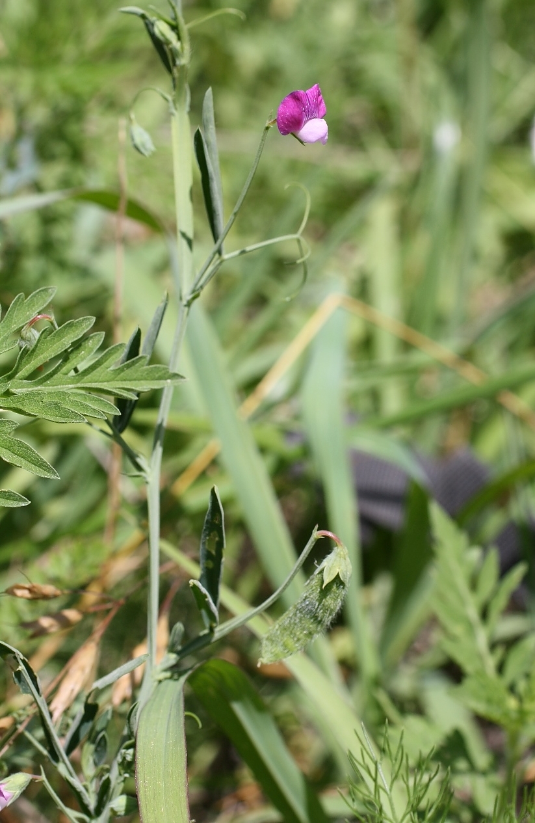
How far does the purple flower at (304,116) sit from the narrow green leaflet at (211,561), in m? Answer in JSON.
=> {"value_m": 0.107}
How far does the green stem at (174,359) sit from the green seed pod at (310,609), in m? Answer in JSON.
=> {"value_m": 0.066}
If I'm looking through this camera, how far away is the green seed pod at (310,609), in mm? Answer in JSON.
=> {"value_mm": 242}
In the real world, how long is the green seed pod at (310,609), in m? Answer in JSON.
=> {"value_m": 0.029}
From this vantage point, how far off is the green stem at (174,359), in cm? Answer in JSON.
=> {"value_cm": 25.9}
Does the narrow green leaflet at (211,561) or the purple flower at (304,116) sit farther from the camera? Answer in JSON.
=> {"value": "narrow green leaflet"}
